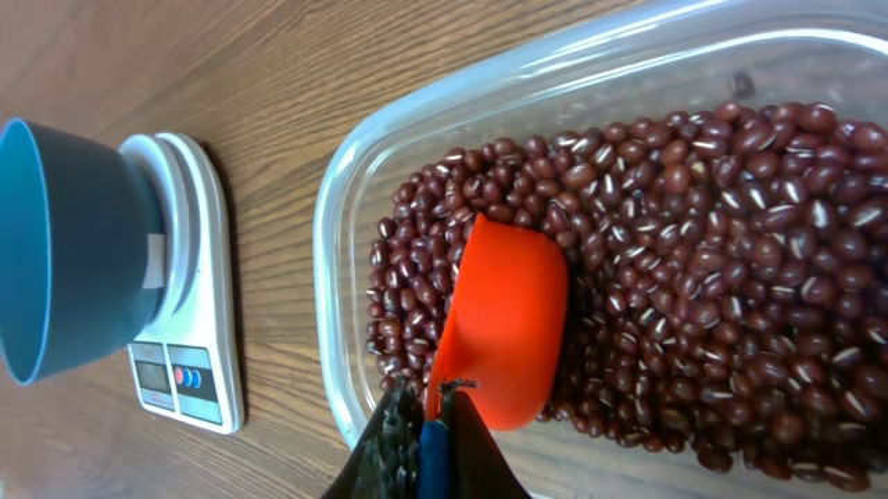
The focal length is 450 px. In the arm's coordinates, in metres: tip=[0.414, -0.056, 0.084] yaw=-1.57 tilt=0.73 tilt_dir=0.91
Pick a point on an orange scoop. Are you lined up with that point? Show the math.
Orange scoop: pixel (501, 341)
Spot straight below the gripper: (500, 381)
Error right in the picture ≈ 0.000 m
Error up in the picture ≈ 0.011 m
Picture right, in the arm's axes = (cos(yaw), sin(yaw)) = (cos(-1.57), sin(-1.57)) = (0.001, -1.000)
Picture up, in the arm's axes = (-sin(yaw), cos(yaw)) = (1.000, 0.001)
Move = error right × picture right + error up × picture up = 0.000 × (0.001, -1.000) + 0.011 × (1.000, 0.001) = (0.011, 0.000) m
Target = tip + move = (0.414, -0.056) + (0.011, 0.000) = (0.425, -0.056) m
Distance to move = √(0.011² + 0.000²) = 0.011 m
Lined up (within 0.02 m)? 0.011 < 0.02, so yes
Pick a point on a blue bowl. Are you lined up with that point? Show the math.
Blue bowl: pixel (81, 226)
Spot straight below the gripper: (500, 381)
Error right in the picture ≈ -0.248 m
Error up in the picture ≈ 0.045 m
Picture right, in the arm's axes = (cos(yaw), sin(yaw)) = (cos(-1.57), sin(-1.57)) = (0.001, -1.000)
Picture up, in the arm's axes = (-sin(yaw), cos(yaw)) = (1.000, 0.001)
Move = error right × picture right + error up × picture up = -0.248 × (0.001, -1.000) + 0.045 × (1.000, 0.001) = (0.045, 0.248) m
Target = tip + move = (0.414, -0.056) + (0.045, 0.248) = (0.459, 0.192) m
Distance to move = √(0.045² + 0.248²) = 0.252 m
Lined up (within 0.02 m)? 0.252 ≥ 0.02, so no
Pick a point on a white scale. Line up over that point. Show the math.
White scale: pixel (183, 351)
Spot straight below the gripper: (500, 381)
Error right in the picture ≈ -0.285 m
Error up in the picture ≈ -0.042 m (measured parallel to the ground, though from here the point appears above the landing spot)
Picture right, in the arm's axes = (cos(yaw), sin(yaw)) = (cos(-1.57), sin(-1.57)) = (0.001, -1.000)
Picture up, in the arm's axes = (-sin(yaw), cos(yaw)) = (1.000, 0.001)
Move = error right × picture right + error up × picture up = -0.285 × (0.001, -1.000) + (-0.042) × (1.000, 0.001) = (-0.042, 0.285) m
Target = tip + move = (0.414, -0.056) + (-0.042, 0.285) = (0.372, 0.229) m
Distance to move = √((-0.042)² + 0.285²) = 0.288 m
Already lined up (within 0.02 m)? 0.288 ≥ 0.02, so no
